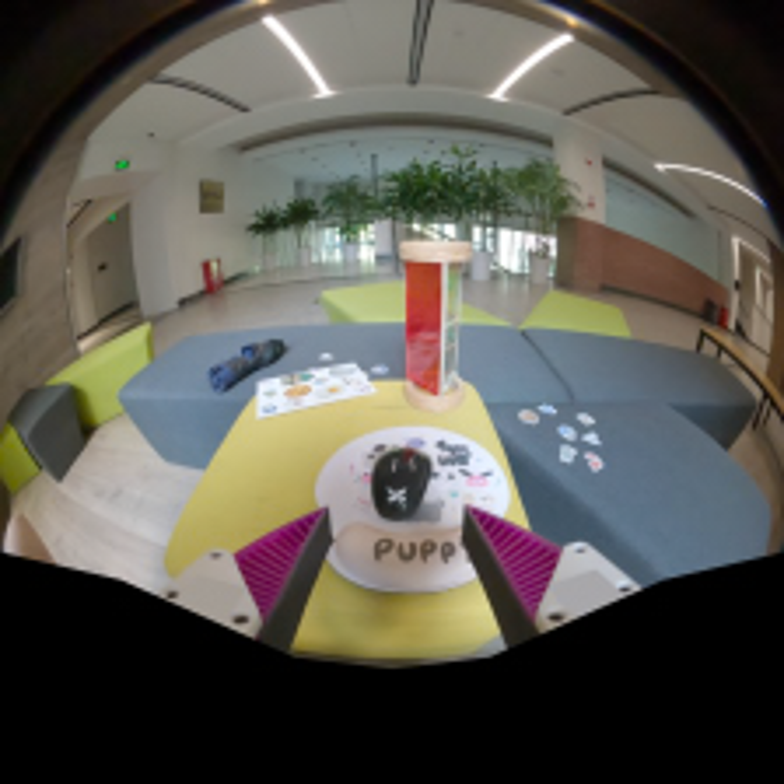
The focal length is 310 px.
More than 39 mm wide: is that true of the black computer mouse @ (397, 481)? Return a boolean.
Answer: True
